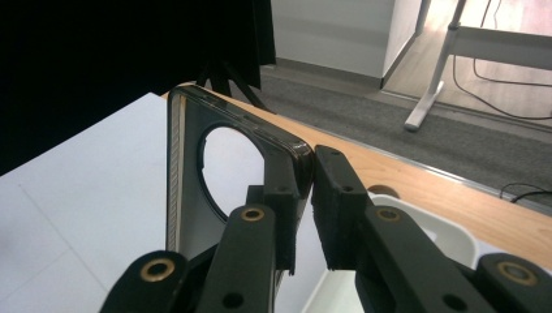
Which object, pixel 258,106 or pixel 369,148, has more distance to the camera?
1. pixel 369,148
2. pixel 258,106
2.

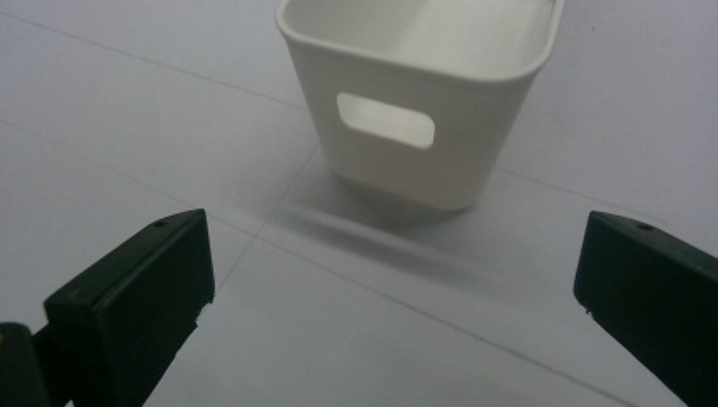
Which object, pixel 302,78 or pixel 642,24, has more distance to the camera?
1. pixel 302,78
2. pixel 642,24
2.

